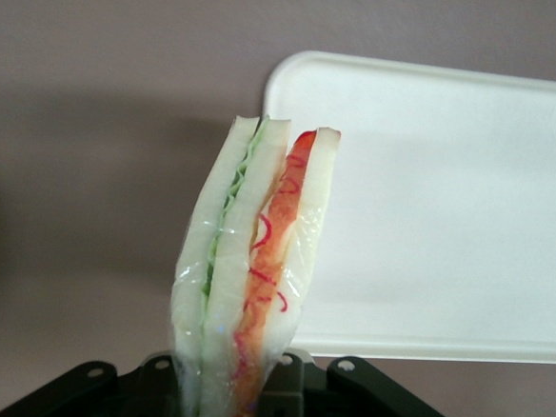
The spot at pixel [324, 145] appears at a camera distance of 15.1 cm.
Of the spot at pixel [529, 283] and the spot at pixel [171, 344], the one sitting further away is the spot at pixel [529, 283].
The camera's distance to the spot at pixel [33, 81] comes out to 25.9 cm.
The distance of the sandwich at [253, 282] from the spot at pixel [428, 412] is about 6.0 cm.
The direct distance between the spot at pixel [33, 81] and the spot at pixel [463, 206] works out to 34.9 cm.
